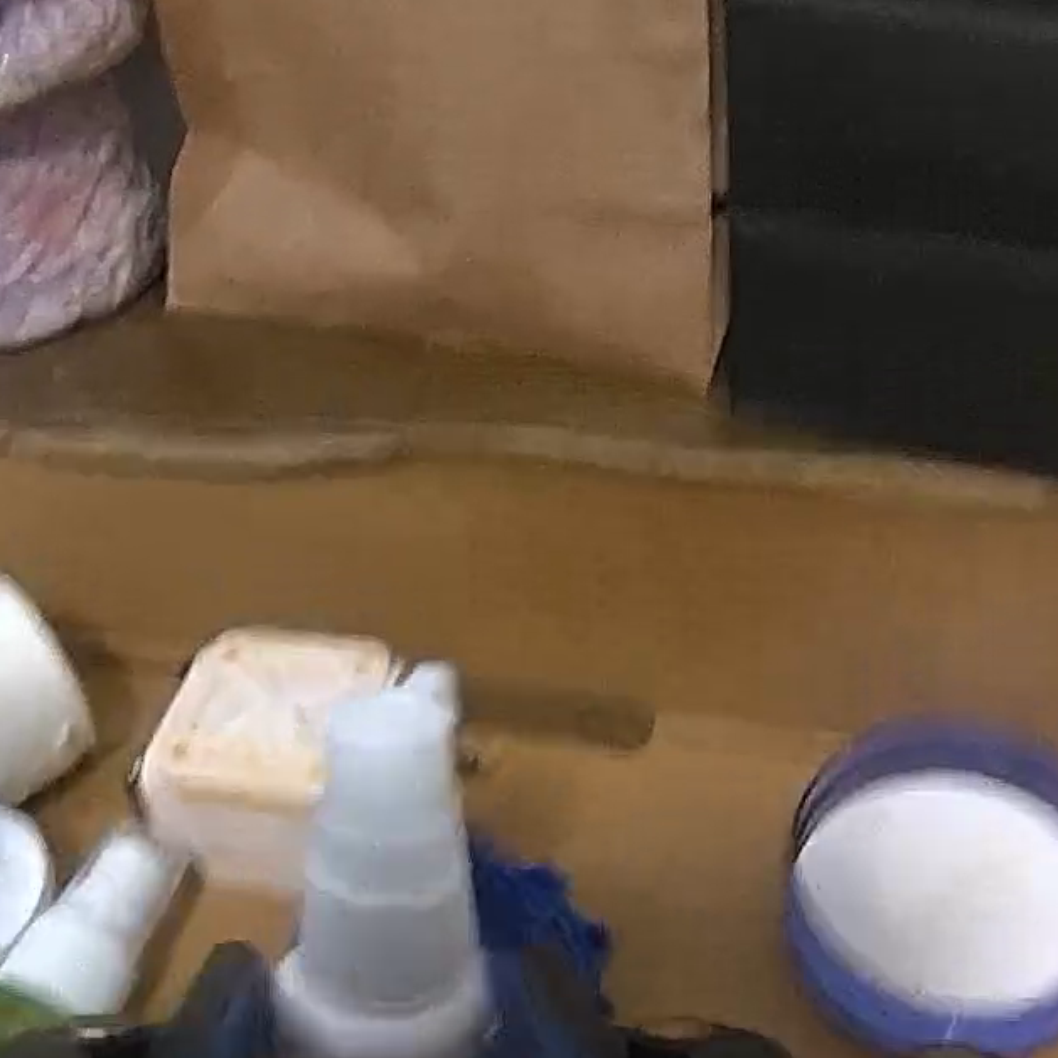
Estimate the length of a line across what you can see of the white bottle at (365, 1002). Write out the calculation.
Physical size ≈ 2.2 cm
Edges: (275, 1001), (487, 1004)
Size in the image = √((487 − 275)² + (1004 − 1001)²) = 212 px
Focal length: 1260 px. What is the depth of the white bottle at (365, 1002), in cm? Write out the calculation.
Depth = focal length × physical size ÷ size in the image = 1260 × 2.2 ÷ 212 = 13.1 cm
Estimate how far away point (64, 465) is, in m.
0.27
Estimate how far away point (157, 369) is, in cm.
42.1
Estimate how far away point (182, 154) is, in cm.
43.2
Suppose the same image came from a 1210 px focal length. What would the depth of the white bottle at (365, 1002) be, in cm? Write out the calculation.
Depth = focal length × physical size ÷ size in the image = 1210 × 2.2 ÷ 212 = 12.6 cm
